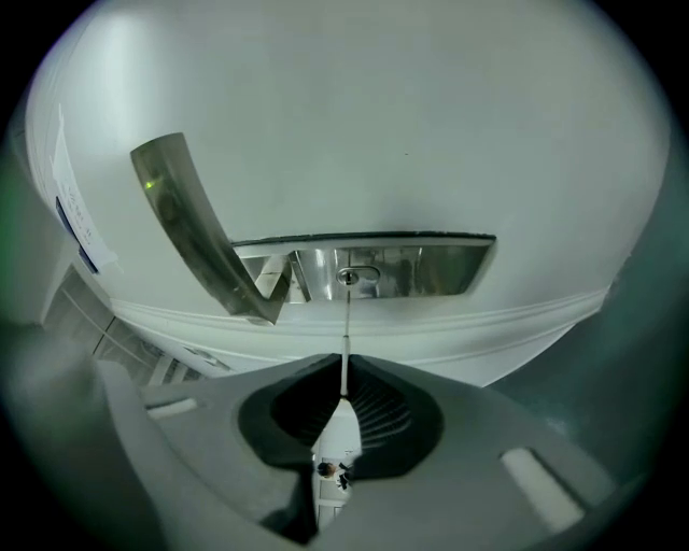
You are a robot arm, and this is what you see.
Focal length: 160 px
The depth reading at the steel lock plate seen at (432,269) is 12.8 centimeters.
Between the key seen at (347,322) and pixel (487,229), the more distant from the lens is the key seen at (347,322).
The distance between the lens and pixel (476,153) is 7.4 centimeters.
